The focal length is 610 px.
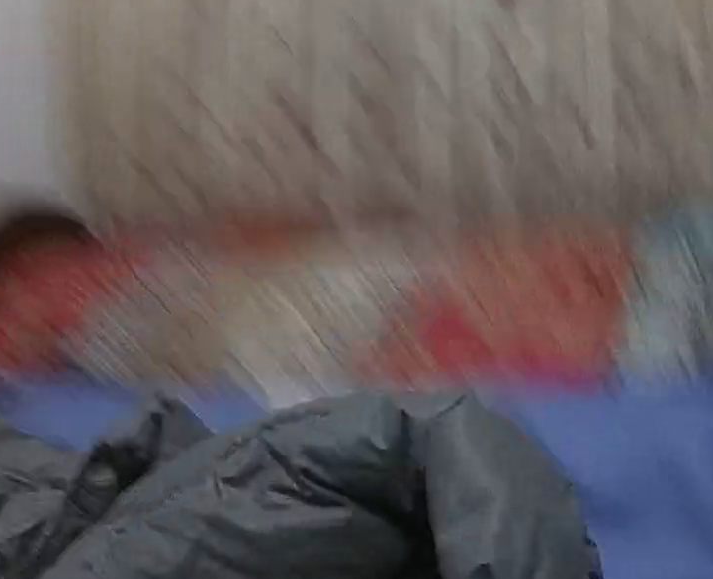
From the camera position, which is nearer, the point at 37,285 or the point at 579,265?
the point at 579,265

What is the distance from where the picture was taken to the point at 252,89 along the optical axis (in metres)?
1.253

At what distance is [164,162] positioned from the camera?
137.5cm

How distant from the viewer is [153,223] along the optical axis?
4.744ft

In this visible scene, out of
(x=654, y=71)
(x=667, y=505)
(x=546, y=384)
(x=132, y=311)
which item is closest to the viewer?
(x=667, y=505)

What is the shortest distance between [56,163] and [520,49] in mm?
1134

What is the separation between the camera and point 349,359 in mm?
695

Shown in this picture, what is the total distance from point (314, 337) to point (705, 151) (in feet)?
2.833

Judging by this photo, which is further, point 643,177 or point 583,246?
point 643,177

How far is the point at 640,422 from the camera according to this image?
0.515m

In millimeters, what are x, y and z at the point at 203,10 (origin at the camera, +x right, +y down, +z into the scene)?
(-357, -614, 1212)

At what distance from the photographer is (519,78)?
43.48 inches

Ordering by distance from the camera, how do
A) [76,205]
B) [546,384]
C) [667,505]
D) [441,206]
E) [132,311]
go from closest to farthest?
[667,505], [546,384], [132,311], [441,206], [76,205]

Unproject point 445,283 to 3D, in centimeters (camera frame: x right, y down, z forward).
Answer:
(11.3, -0.8, 77.4)

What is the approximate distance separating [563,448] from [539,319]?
0.214m

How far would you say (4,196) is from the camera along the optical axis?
4.137 feet

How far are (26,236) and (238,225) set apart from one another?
526mm

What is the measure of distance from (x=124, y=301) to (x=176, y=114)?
58.1 cm

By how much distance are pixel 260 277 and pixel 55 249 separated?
752 millimetres

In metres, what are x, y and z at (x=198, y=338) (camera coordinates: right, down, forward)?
(-0.209, 0.059, 0.778)

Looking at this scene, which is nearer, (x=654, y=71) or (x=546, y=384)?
(x=546, y=384)

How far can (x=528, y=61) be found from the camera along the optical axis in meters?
1.089

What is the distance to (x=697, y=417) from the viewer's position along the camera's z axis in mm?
489
